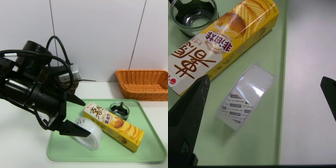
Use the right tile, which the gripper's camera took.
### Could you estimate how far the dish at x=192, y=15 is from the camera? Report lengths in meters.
About 0.283 meters

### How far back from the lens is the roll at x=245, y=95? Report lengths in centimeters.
About 17.0 centimeters

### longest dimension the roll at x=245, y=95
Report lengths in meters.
About 0.085 meters

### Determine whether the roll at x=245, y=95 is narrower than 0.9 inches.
No

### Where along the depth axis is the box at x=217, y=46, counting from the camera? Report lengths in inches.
About 8.8 inches

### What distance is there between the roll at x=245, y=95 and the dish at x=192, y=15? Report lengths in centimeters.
About 21.2 centimeters

